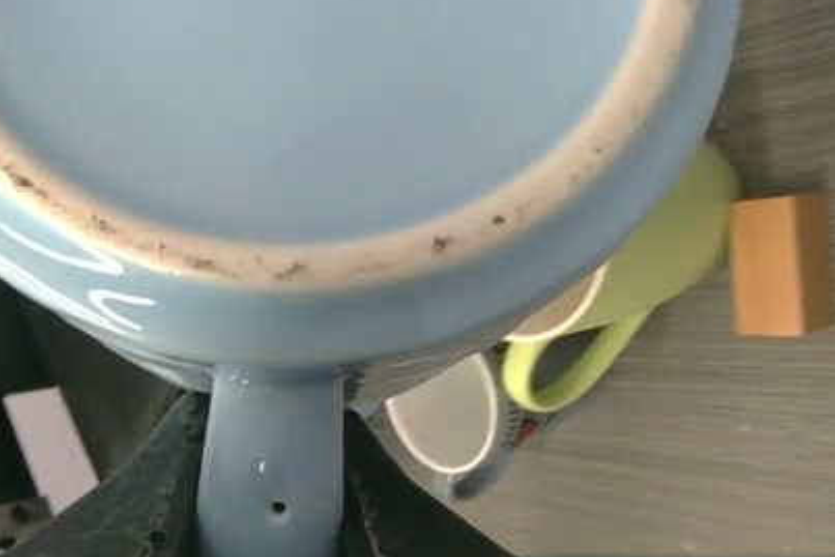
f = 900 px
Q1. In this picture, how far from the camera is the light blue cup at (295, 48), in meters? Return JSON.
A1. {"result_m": 0.093}

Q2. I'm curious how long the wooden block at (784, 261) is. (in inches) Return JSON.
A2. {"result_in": 1.9}

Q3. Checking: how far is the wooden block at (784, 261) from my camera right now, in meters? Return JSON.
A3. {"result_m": 0.315}

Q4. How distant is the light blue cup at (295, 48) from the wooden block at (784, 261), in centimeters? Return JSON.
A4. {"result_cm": 28.2}

